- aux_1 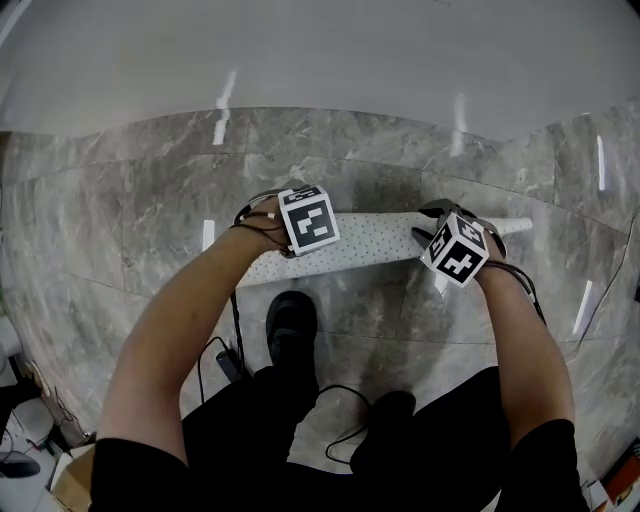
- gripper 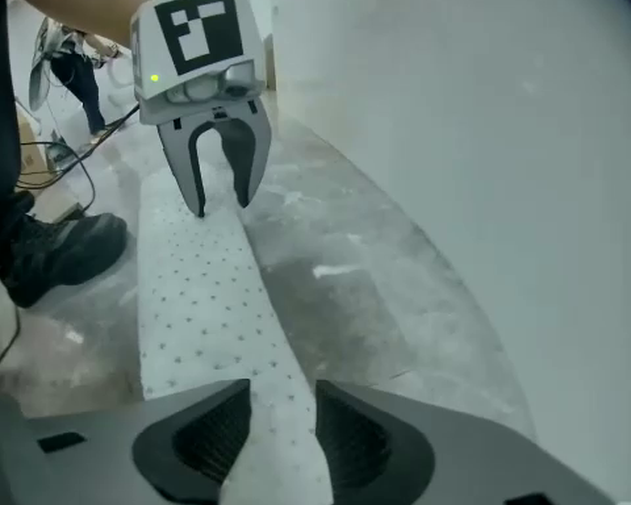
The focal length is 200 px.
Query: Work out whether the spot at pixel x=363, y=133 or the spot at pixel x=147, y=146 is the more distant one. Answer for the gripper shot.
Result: The spot at pixel x=147, y=146.
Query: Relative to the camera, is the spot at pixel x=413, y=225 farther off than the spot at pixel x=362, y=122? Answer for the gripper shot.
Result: No.
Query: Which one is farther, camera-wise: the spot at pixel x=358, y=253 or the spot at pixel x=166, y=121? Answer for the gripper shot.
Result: The spot at pixel x=358, y=253.
